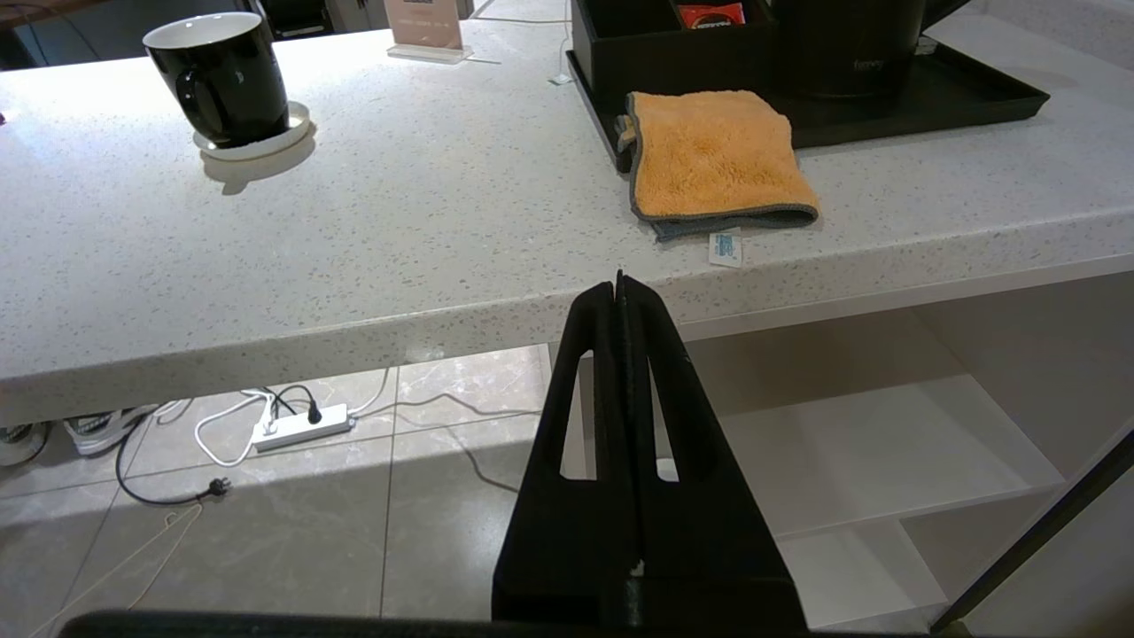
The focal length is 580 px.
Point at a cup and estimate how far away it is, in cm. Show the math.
Pixel: (227, 81)
Opposite edges: (173, 94), (277, 64)
Span in the image = √((277 - 173)² + (94 - 64)²) = 108 px
Real span ≈ 8.2 cm
Depth = focal length · real span / span in the image = 580 · 8.2 / 108 = 44.0 cm
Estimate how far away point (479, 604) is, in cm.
104.0
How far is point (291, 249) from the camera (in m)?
0.379
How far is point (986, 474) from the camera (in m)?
0.649
